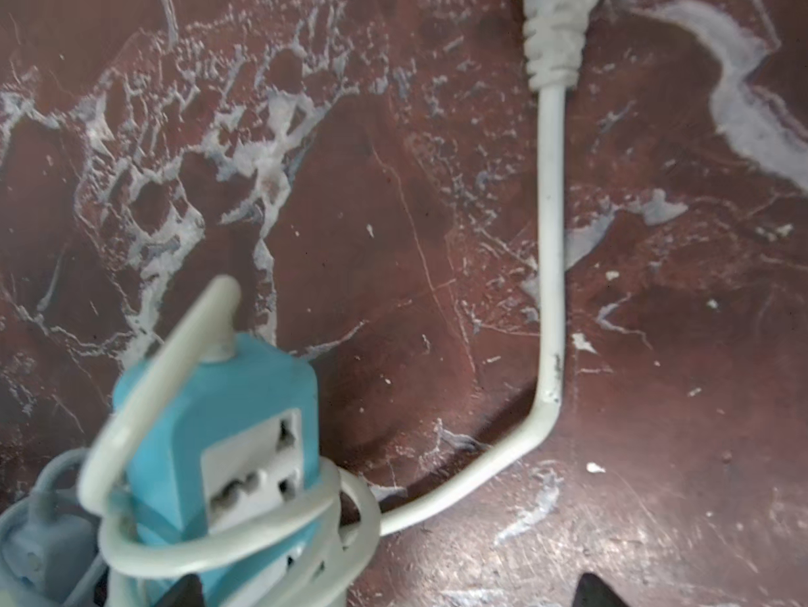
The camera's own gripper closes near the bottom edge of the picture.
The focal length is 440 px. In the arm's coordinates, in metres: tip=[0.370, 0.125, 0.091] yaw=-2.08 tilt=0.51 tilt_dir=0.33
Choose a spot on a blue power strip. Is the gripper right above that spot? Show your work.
Blue power strip: at (228, 434)
Going straight down, the gripper lands at: (466, 462)
Error right in the image ~ -0.051 m
Error up in the image ~ 0.024 m
Image right, in the arm's axes = (cos(yaw), sin(yaw)) = (cos(-2.08), sin(-2.08)) = (-0.487, -0.873)
Image up, in the arm's axes = (-sin(yaw), cos(yaw)) = (0.873, -0.487)
Move = error right * image right + error up * image up = -0.051 * (-0.487, -0.873) + 0.024 * (0.873, -0.487) = (0.046, 0.033) m
New position = tip + move = (0.370, 0.125) + (0.046, 0.033) = (0.416, 0.158) m
Length of the move = sqrt(0.046**2 + 0.033**2) = 0.057 m
Lined up (within 0.02 m)? 0.057 >= 0.02, so no
